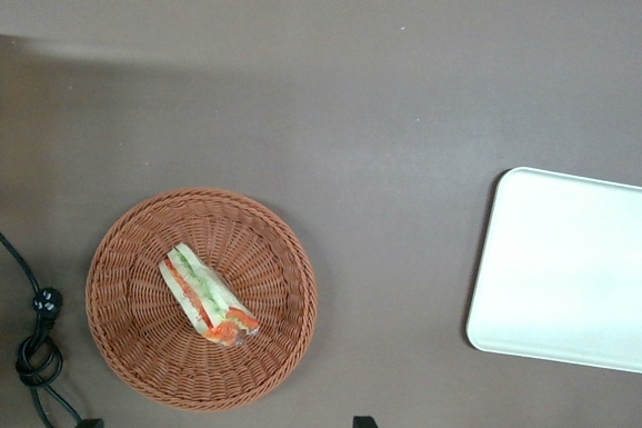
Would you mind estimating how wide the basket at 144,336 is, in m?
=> roughly 0.289 m
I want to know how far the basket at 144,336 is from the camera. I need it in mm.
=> roughly 590 mm
